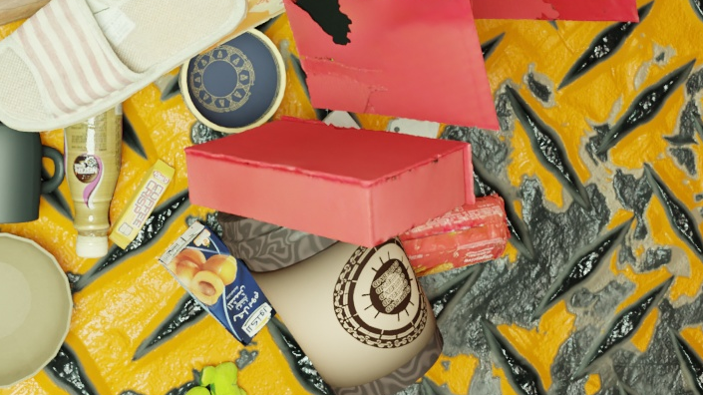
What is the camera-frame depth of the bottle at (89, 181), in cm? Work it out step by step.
Edges: (97, 115), (97, 258)
True size across the view ~ 14.6 cm
Size in the image = 258 - 115 = 143 px
Focal length ~ 910 px
Distance = focal length * true size / size in the image = 910 * 14.6 / 143 = 92.9 cm
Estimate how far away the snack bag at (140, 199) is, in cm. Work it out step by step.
Edges: (167, 164), (117, 244)
True size across the view ~ 10.0 cm
Size in the image = sqrt((167 - 117)**2 + (244 - 164)**2) = 94 px
Distance = focal length * true size / size in the image = 910 * 10.0 / 94 = 96.8 cm
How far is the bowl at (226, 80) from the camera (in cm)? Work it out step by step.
Edges: (188, 108), (283, 61)
True size across the view ~ 11.3 cm
Size in the image = sqrt((283 - 188)**2 + (108 - 61)**2) = 106 px
Distance = focal length * true size / size in the image = 910 * 11.3 / 106 = 97.0 cm
